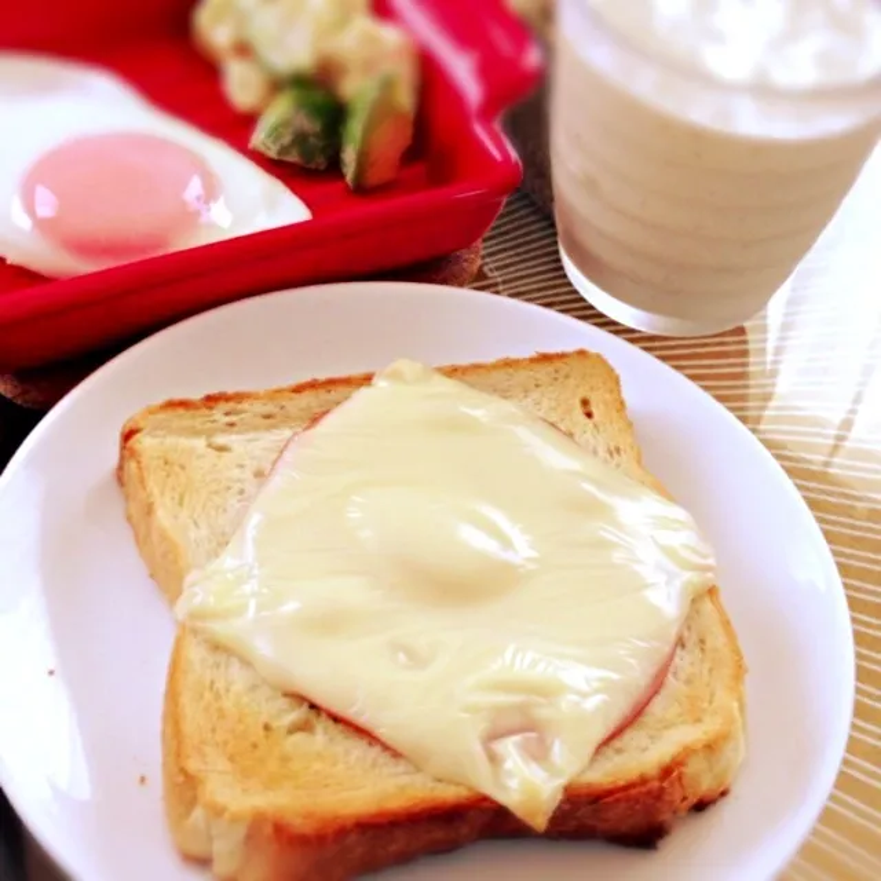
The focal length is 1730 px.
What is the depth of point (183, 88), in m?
0.472
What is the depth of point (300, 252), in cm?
37.7
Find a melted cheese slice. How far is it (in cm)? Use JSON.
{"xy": [454, 584], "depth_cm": 32.3}
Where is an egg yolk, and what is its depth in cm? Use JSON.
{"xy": [119, 196], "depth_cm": 40.1}
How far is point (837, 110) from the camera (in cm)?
35.2
